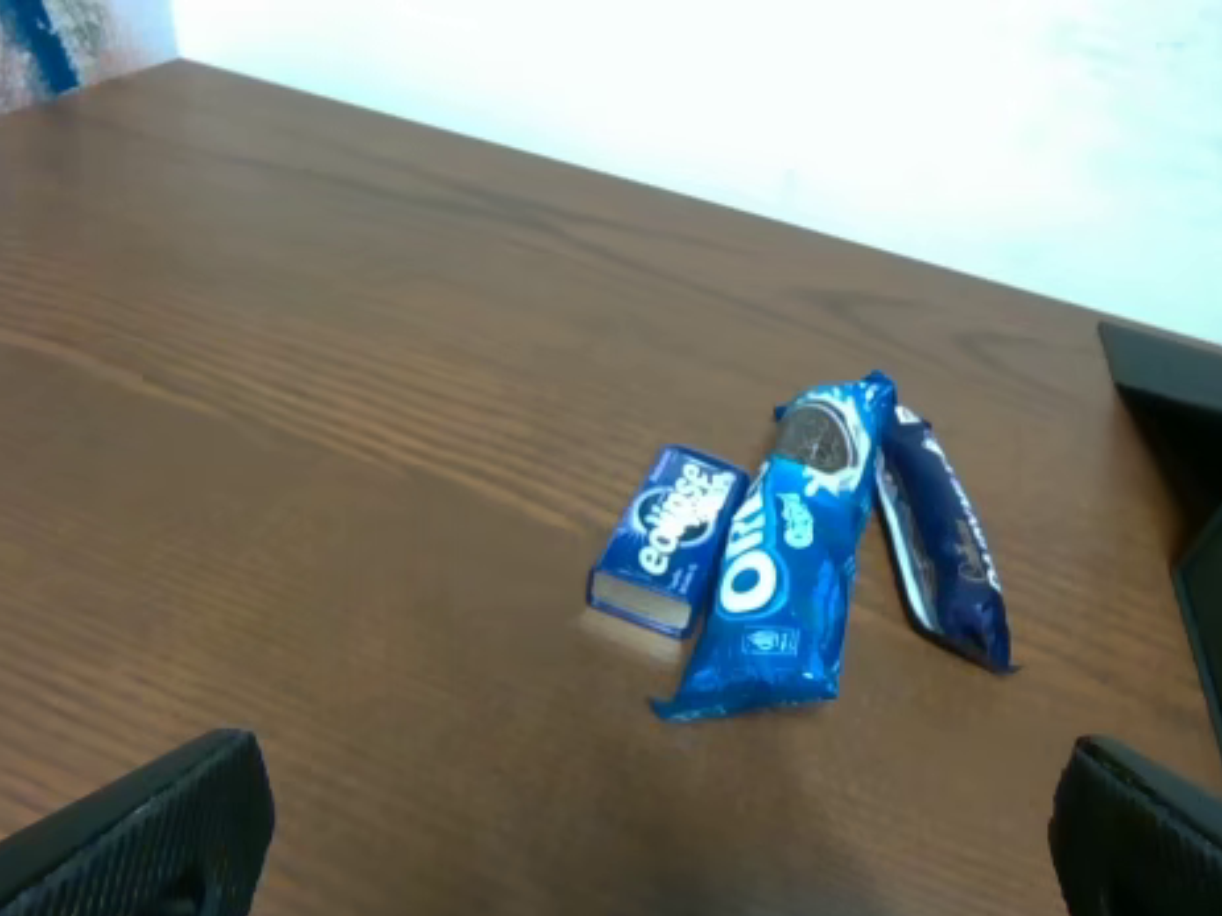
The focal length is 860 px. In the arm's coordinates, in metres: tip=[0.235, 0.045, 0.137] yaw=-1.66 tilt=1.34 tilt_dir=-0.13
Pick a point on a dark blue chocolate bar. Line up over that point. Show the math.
Dark blue chocolate bar: pixel (653, 576)
Where the gripper would land: below the picture
Error right in the picture ≈ 0.022 m
Error up in the picture ≈ 0.152 m
Picture right, in the arm's axes = (cos(yaw), sin(yaw)) = (cos(-1.66), sin(-1.66)) = (-0.089, -0.996)
Picture up, in the arm's axes = (-sin(yaw), cos(yaw)) = (0.996, -0.089)
Move = error right × picture right + error up × picture up = 0.022 × (-0.089, -0.996) + 0.152 × (0.996, -0.089) = (0.149, -0.035) m
Target = tip + move = (0.235, 0.045) + (0.149, -0.035) = (0.384, 0.010) m
Length of the move = √(0.149² + (-0.035)²) = 0.153 m
Lined up already (within 0.02 m)? 0.153 ≥ 0.02, so no
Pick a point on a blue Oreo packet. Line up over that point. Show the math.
Blue Oreo packet: pixel (764, 663)
Where the gripper would land: below the picture
Error right in the picture ≈ 0.054 m
Error up in the picture ≈ 0.113 m
Picture right, in the arm's axes = (cos(yaw), sin(yaw)) = (cos(-1.66), sin(-1.66)) = (-0.089, -0.996)
Picture up, in the arm's axes = (-sin(yaw), cos(yaw)) = (0.996, -0.089)
Move = error right × picture right + error up × picture up = 0.054 × (-0.089, -0.996) + 0.113 × (0.996, -0.089) = (0.108, -0.064) m
Target = tip + move = (0.235, 0.045) + (0.108, -0.064) = (0.343, -0.019) m
Length of the move = √(0.108² + (-0.064)²) = 0.126 m
Lined up already (within 0.02 m)? 0.126 ≥ 0.02, so no
